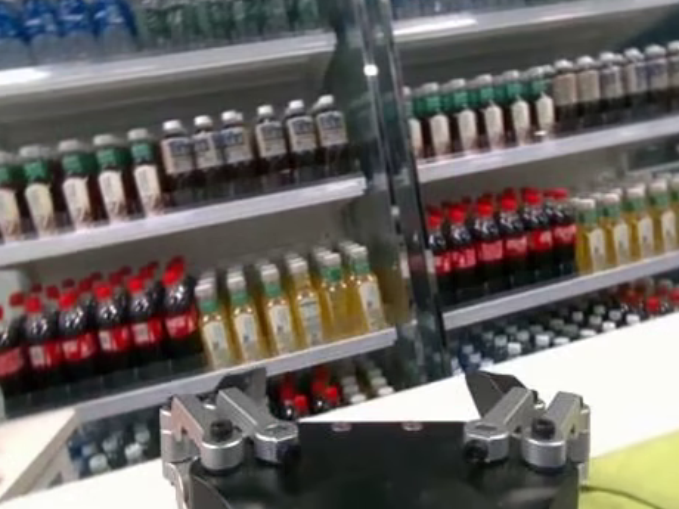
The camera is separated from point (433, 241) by 118 cm.
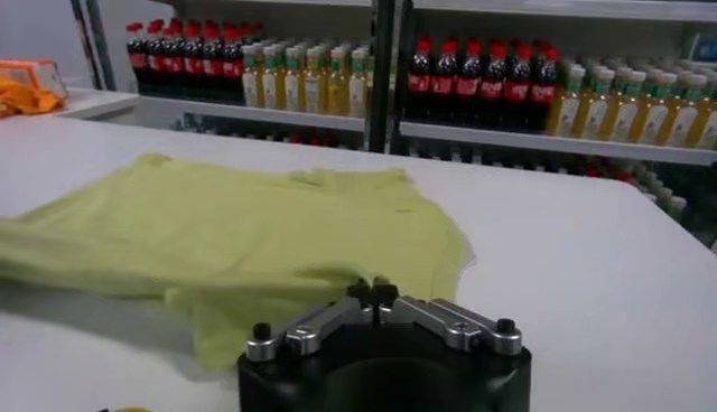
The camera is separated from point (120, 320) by 31 cm.
